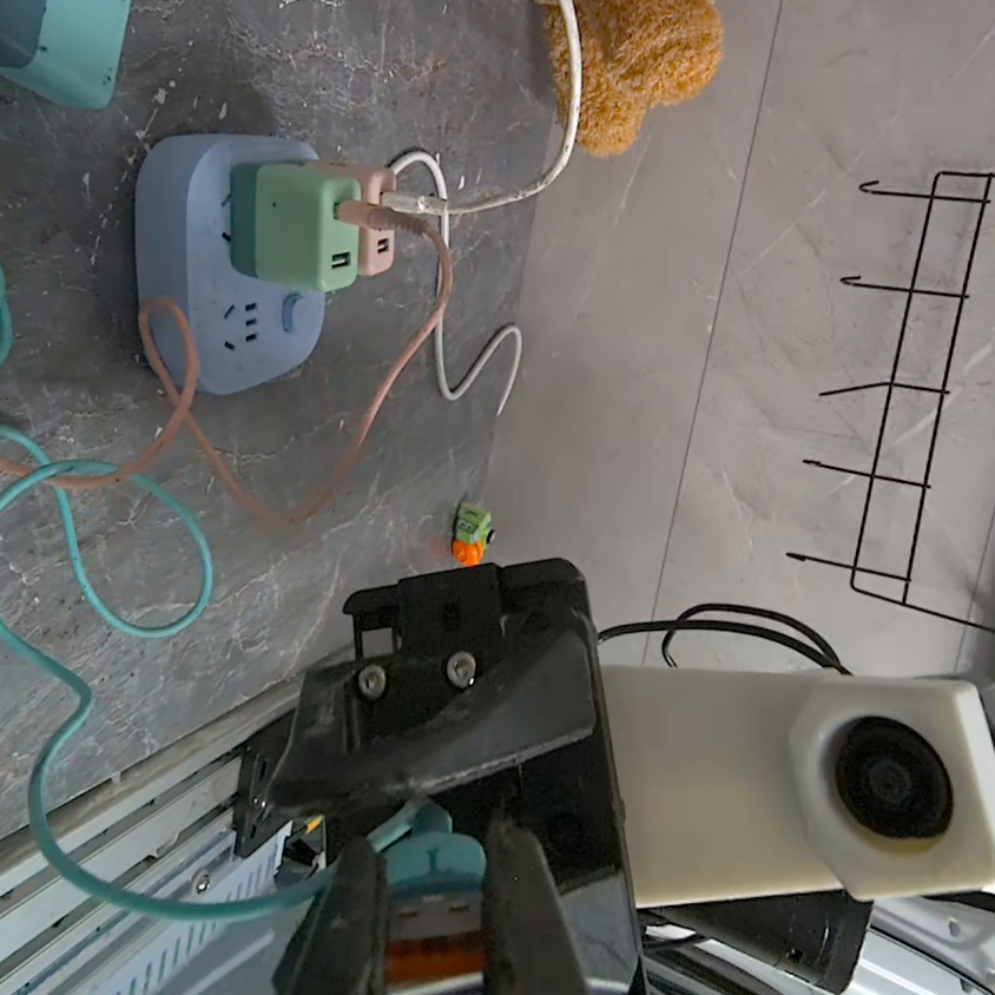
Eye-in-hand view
> Does the green adapter located at (291, 236) have a width larger than 1in? Return a boolean.
True
> Keeping the green adapter located at (291, 236) where it is, which way must the loose teal adapter located at (32, 1) be moved to reach it, right or left?
Right
> The direction from the loose teal adapter located at (32, 1) to the green adapter located at (291, 236) in the image: down or up?
Down
> In the image, to move the blue power strip to the loose teal adapter located at (32, 1), is the direction down or up?
Up
> Direction check: does moving the blue power strip to the loose teal adapter located at (32, 1) mean going left or right in the image?
Left
> Would getting the loose teal adapter located at (32, 1) to the blue power strip involve moving it closer to the camera or farther from the camera?
Farther
